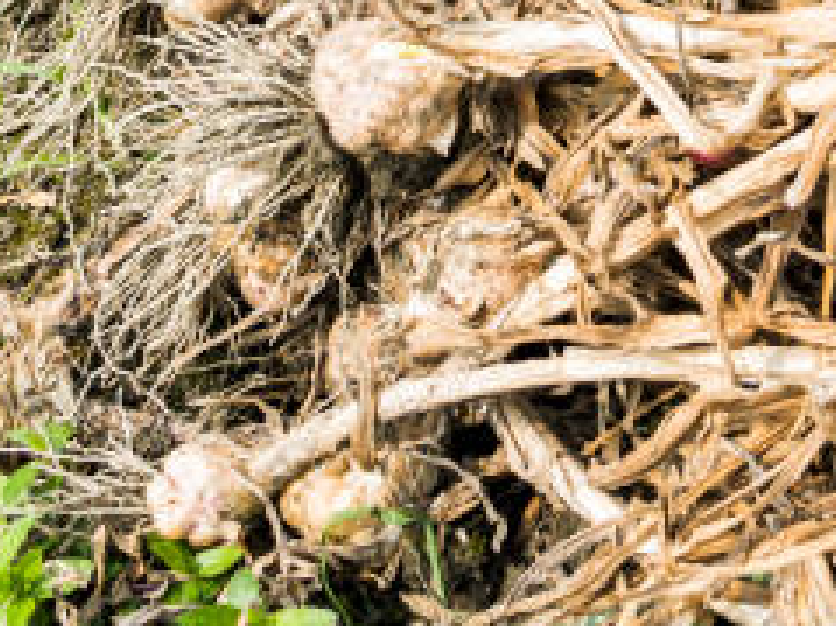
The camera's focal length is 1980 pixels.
Tell me the width of the papery garlic husk at [386, 92] in the real world. Answer: approx. 2 inches
